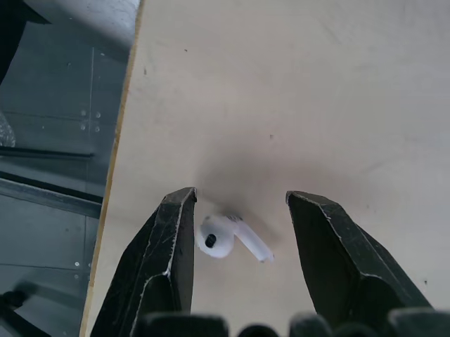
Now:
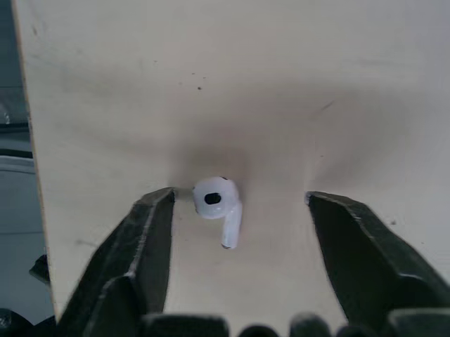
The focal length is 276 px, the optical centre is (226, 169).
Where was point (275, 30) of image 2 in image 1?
[344, 99]
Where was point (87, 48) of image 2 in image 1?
[187, 89]
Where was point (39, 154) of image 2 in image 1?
[118, 172]
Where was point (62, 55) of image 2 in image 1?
[165, 91]
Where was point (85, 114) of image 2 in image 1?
[170, 143]
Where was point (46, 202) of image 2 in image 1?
[109, 218]
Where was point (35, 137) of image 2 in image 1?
[120, 156]
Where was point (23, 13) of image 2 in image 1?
[143, 56]
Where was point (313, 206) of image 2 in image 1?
on the gripper
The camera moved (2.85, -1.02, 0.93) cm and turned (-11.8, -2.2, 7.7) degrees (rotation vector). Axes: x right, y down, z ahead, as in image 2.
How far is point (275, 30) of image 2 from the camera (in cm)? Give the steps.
Match in image 1: (344, 99)
Lens distortion: small
Corrected for the turn = (344, 99) rotated by (11.8, 2.2, -7.7) degrees = (352, 14)
Parallax in x = 352 − 275 = 77 px
Pixels from centre = 352 − 226 = 126 px
Depth = (focal length × move right − pixels from centre × move ahead) ÷ parallax = (276 × 2.85 − 126 × 0.93) ÷ 77 = (786.6 − 117.18) ÷ 77 = 669.42 ÷ 77 = 8.7 cm
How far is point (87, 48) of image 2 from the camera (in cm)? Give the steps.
Match in image 1: (187, 89)
Lens distortion: small
Corrected for the turn = (187, 89) rotated by (11.8, 2.2, -7.7) degrees = (180, 29)
Parallax in x = 180 − 87 = 93 px
Pixels from centre = 180 − 226 = -46 px
Depth = (focal length × move right − pixels from centre × move ahead) ÷ parallax = (276 × 2.85 − (-46) × 0.93) ÷ 93 = (786.6 − (-42.78)) ÷ 93 = 829.38 ÷ 93 = 8.9 cm
